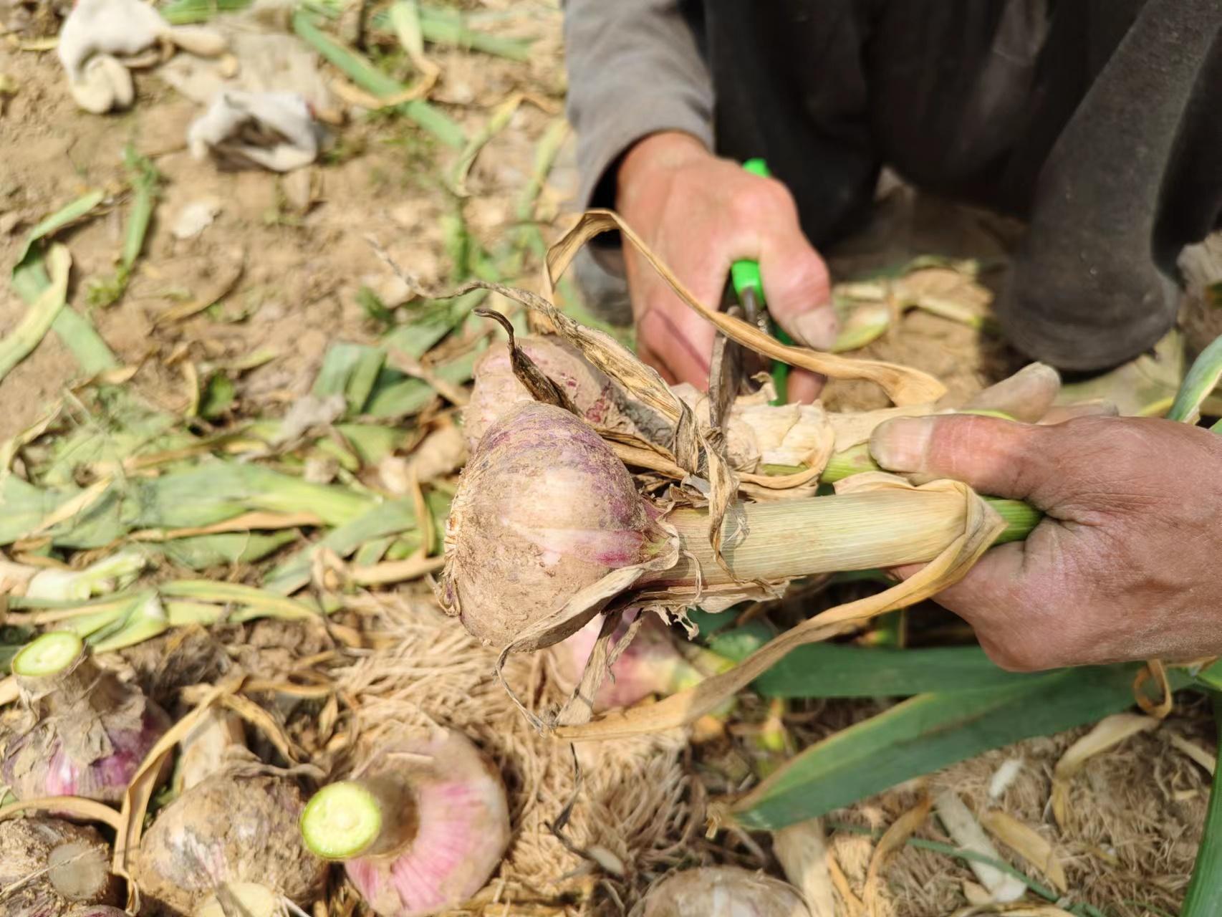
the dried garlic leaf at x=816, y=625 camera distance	32 centimetres
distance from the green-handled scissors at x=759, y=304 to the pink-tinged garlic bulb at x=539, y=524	17 centimetres
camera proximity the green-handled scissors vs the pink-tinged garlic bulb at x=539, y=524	the pink-tinged garlic bulb
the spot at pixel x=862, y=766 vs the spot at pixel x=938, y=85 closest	the spot at pixel x=862, y=766
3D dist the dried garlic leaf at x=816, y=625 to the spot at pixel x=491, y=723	17 centimetres
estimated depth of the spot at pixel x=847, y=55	47 centimetres
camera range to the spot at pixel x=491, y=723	43 centimetres
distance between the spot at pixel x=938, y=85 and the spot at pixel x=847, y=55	5 centimetres
